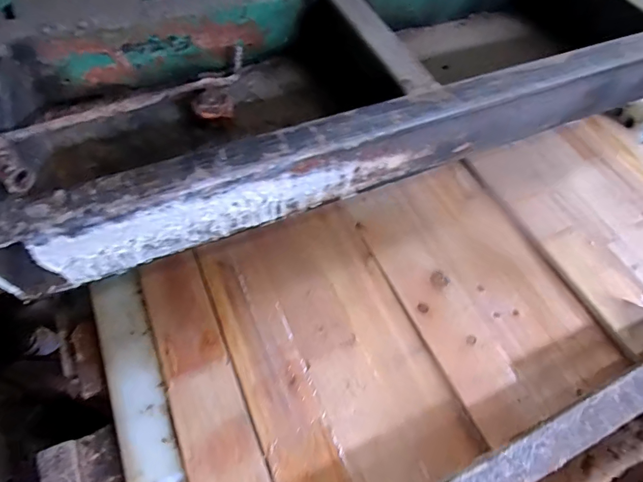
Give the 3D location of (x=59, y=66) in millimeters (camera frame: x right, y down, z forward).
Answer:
(-349, -232, 529)

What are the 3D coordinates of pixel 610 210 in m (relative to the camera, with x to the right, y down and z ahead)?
(0.478, -0.050, 0.653)

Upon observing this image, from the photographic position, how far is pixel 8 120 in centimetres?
42.8

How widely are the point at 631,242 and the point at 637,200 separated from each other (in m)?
0.10

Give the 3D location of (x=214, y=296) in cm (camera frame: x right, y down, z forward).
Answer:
(-14.1, 7.4, 52.5)

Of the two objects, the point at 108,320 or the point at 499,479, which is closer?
the point at 499,479

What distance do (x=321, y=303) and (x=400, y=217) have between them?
19.1cm

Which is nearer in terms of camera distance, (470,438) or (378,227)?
(470,438)

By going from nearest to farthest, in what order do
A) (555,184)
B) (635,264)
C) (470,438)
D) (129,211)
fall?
(129,211)
(470,438)
(635,264)
(555,184)

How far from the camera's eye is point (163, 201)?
1.275ft

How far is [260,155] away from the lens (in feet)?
1.37

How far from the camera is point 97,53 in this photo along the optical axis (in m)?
0.53

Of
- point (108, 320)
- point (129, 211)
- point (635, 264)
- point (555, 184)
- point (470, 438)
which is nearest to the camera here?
point (129, 211)

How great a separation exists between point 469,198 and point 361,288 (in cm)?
25.0

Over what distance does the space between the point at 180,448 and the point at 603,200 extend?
28.77 inches

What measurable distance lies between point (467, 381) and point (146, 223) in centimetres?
40.5

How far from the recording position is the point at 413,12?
0.72 m

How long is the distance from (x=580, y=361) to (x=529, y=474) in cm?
18.0

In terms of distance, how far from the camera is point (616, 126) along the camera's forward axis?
768 mm

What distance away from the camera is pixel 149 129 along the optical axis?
1.839 feet

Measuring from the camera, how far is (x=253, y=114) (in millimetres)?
616

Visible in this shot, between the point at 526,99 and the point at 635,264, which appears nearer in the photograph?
the point at 526,99

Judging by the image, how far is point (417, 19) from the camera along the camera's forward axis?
0.74 m
